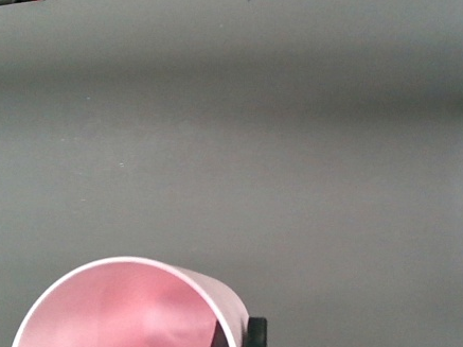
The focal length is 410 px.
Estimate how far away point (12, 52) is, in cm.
61.6
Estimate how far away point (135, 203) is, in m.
0.591
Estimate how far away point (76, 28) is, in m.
0.592
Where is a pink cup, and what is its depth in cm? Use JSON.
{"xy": [124, 313], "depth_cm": 18.0}
